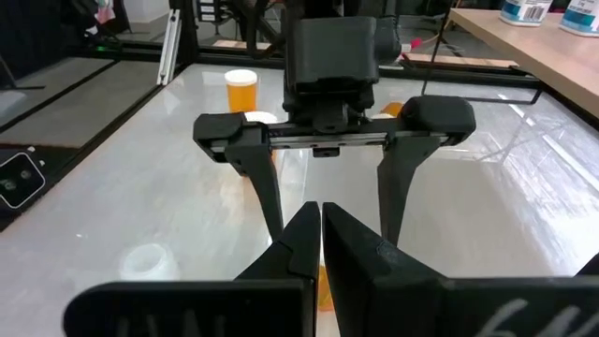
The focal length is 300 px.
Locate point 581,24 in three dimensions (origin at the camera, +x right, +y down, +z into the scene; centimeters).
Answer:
(32.3, -16.1, 34.2)

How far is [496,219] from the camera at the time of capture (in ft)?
1.043

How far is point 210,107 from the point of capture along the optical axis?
0.498 metres

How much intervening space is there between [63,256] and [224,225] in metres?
0.140

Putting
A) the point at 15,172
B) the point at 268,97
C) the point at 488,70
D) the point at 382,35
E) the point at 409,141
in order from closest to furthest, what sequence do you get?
the point at 382,35
the point at 409,141
the point at 15,172
the point at 268,97
the point at 488,70

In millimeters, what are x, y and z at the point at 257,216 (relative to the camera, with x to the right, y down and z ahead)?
(-40, 51, 311)

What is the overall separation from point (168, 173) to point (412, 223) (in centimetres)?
28.0

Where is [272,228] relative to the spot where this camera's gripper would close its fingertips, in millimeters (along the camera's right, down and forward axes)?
(-26, 22, 91)

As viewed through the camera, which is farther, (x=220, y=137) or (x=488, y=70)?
(x=488, y=70)

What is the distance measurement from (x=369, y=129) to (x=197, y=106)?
1.201ft

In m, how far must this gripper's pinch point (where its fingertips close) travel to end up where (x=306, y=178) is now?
0.254

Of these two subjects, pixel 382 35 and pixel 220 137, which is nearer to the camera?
pixel 382 35

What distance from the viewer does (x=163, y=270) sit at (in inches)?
7.65

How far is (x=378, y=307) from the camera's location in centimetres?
5.5

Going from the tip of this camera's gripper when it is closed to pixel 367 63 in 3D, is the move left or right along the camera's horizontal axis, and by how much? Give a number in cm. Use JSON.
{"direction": "right", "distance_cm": 2.6}

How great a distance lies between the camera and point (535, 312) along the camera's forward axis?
35 mm

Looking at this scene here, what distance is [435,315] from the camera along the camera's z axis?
3.7cm

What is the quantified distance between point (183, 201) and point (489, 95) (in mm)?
568

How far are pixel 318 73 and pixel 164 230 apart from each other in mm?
223

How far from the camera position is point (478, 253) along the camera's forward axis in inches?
11.15

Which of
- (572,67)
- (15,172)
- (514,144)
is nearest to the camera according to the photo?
(572,67)

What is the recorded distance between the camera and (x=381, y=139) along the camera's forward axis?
21.5 centimetres

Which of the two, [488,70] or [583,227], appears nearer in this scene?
[583,227]

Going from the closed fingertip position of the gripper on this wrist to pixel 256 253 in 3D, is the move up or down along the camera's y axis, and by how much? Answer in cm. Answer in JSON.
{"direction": "down", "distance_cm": 6.0}

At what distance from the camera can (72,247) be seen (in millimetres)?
273

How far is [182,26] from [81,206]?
433 millimetres

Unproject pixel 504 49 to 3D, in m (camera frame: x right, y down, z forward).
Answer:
(0.222, -0.125, 0.321)
